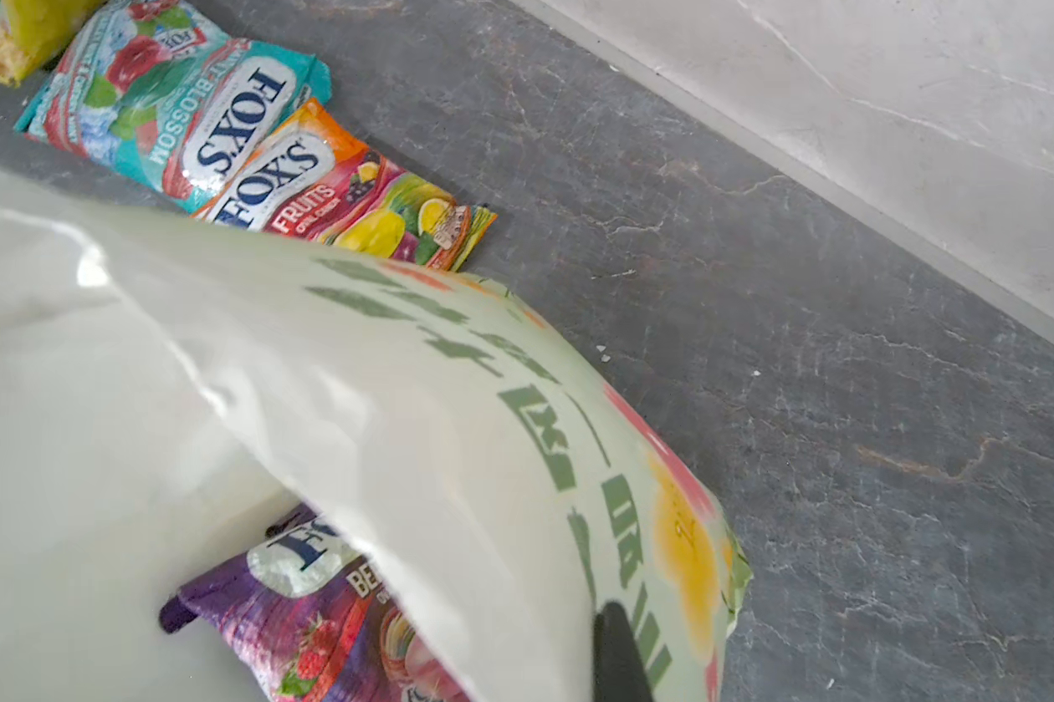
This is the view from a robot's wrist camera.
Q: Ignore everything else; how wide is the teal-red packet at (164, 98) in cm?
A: 13.2 cm.
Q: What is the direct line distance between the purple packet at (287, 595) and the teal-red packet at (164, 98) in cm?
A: 30.8 cm.
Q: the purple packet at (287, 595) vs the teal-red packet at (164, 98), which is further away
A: The teal-red packet.
